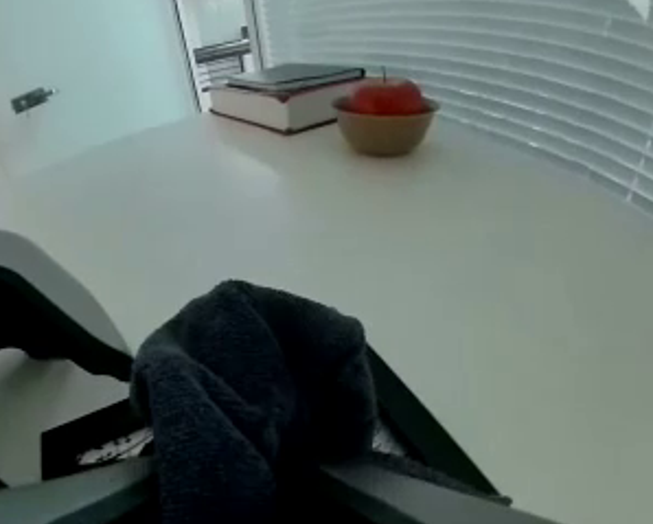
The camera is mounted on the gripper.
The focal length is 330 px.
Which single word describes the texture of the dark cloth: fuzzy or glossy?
Fuzzy
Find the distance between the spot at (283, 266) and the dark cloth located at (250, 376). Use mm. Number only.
132
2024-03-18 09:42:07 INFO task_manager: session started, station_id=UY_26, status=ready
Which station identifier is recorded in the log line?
The recorded station identifier is UY_26.
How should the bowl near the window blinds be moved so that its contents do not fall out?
Keep it level and move slowly.
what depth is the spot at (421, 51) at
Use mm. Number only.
514
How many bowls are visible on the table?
There is one bowl on the table.
